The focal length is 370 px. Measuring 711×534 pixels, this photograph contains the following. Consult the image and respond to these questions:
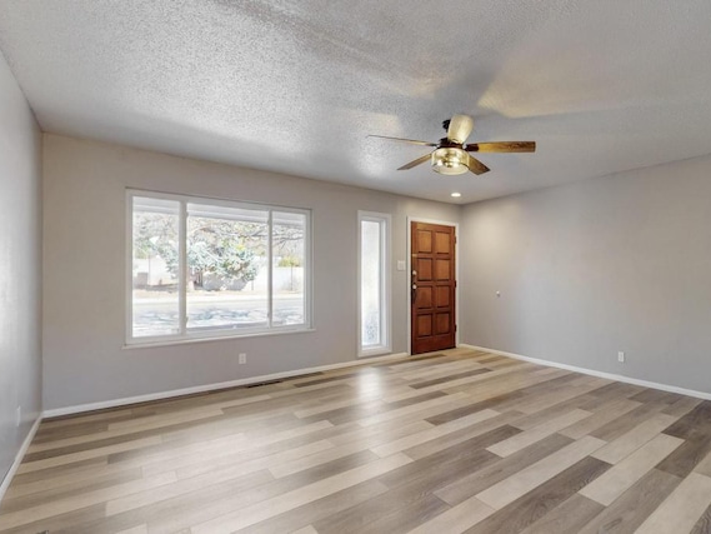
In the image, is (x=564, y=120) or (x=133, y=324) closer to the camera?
(x=564, y=120)

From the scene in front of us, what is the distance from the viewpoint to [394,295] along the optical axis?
5696 mm

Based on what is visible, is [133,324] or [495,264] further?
[495,264]

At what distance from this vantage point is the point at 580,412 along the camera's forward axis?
337 centimetres

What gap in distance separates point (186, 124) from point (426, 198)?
3871mm

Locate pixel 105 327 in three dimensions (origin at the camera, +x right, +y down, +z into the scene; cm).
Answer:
(-242, 58, 365)

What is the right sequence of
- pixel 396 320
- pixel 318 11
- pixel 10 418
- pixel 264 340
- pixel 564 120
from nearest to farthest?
pixel 318 11
pixel 10 418
pixel 564 120
pixel 264 340
pixel 396 320

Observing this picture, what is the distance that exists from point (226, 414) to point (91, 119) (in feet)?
9.12

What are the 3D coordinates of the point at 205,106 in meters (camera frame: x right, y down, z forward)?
(-1.15, -1.23, 2.87)

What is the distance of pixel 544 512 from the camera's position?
6.44 ft

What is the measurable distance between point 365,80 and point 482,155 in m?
1.95

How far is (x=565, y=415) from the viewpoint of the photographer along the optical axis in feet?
10.8

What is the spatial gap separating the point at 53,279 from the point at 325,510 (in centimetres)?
321

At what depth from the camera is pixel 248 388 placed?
4.18 metres

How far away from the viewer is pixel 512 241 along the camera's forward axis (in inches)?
223

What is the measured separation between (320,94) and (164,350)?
119 inches

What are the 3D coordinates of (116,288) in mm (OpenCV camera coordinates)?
(-2352, 211, 3714)

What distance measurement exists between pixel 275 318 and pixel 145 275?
5.01ft

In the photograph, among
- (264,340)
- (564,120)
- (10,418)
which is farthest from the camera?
(264,340)

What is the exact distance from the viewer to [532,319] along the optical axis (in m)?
5.36

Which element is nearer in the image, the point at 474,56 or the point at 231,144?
the point at 474,56

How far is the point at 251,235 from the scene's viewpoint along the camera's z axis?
459cm

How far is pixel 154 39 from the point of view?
2079 millimetres
